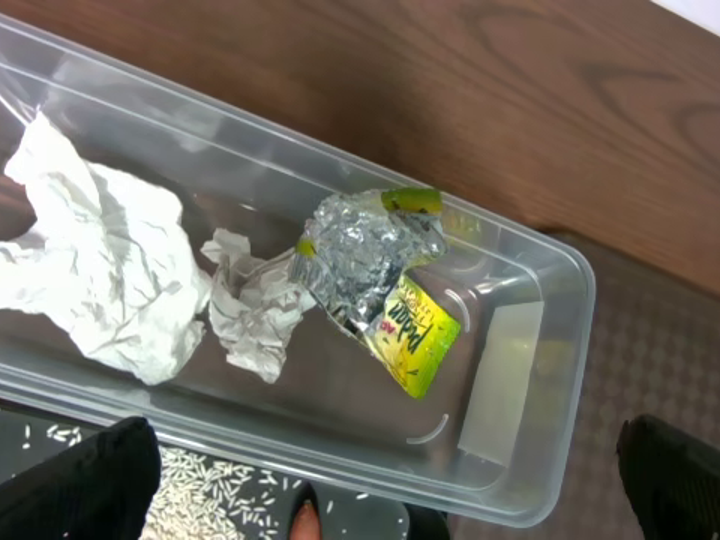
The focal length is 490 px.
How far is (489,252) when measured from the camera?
258 millimetres

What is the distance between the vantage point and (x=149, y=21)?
0.312 metres

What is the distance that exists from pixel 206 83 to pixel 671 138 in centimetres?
37.2

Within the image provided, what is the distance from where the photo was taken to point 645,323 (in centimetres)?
35.2

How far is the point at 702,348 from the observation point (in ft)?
1.184

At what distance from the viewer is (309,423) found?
0.943 feet

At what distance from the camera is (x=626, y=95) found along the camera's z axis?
394 millimetres

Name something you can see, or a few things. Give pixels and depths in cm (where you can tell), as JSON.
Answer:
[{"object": "yellow-green wrapper", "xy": [413, 333], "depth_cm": 29.6}, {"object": "clear tub", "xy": [533, 435]}]

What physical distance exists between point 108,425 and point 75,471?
20.7 cm

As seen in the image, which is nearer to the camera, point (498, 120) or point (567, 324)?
point (567, 324)

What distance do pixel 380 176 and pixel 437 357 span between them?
0.448ft

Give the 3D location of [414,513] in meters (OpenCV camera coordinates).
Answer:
(0.033, 0.145, 0.287)

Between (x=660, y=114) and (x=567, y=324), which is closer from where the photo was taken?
(x=567, y=324)

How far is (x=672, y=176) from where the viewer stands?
0.390 metres

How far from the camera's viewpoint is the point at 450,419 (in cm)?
30.6

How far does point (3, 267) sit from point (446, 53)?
12.10 inches

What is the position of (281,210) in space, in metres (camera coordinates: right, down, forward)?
(-0.046, -0.035, 0.293)

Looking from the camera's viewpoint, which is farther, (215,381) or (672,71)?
(672,71)
